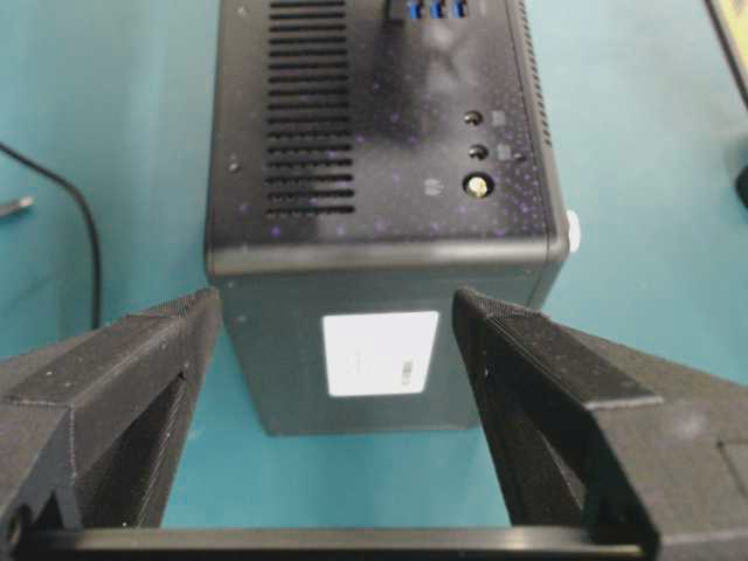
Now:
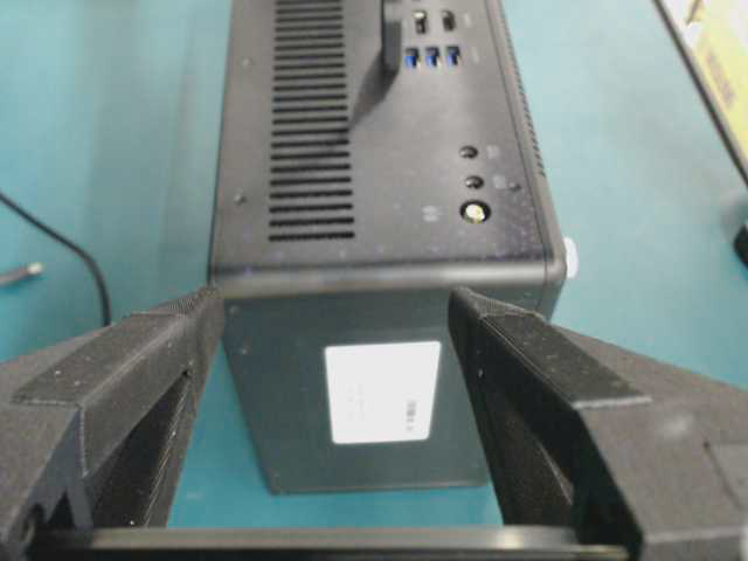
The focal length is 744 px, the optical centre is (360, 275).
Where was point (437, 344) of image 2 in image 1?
[436, 313]
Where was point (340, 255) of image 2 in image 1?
[339, 232]
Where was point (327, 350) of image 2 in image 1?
[325, 318]
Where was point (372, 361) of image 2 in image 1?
[370, 328]
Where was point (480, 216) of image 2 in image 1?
[483, 190]
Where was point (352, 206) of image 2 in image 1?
[352, 177]
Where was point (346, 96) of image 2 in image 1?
[347, 51]
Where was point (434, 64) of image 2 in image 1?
[439, 15]
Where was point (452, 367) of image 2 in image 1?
[450, 333]
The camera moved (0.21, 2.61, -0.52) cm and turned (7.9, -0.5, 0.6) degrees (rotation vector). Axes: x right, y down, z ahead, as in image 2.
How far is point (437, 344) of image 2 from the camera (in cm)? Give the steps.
In image 1: (436, 313)
Lens distortion: small
With the camera's turn undone = (436, 313) rotated by (-7.9, 0.5, -0.6) degrees = (445, 416)
Shift in y = 416 - 344 = 72 px
Pixels from centre = 416 - 275 = 141 px
Depth = (focal length * move down - pixels from centre * move ahead) / shift = (744 * 2.61 - 141 * (-0.52)) / 72 = (1941.84 - (-73.32)) / 72 = 2015.16 / 72 = 28.0 cm
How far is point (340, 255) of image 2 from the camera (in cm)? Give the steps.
In image 1: (339, 232)
Lens distortion: small
With the camera's turn undone = (339, 232) rotated by (-7.9, 0.5, -0.6) degrees = (346, 335)
Shift in y = 335 - 255 = 80 px
Pixels from centre = 335 - 275 = 60 px
Depth = (focal length * move down - pixels from centre * move ahead) / shift = (744 * 2.61 - 60 * (-0.52)) / 80 = (1941.84 - (-31.2)) / 80 = 1973.04 / 80 = 24.7 cm
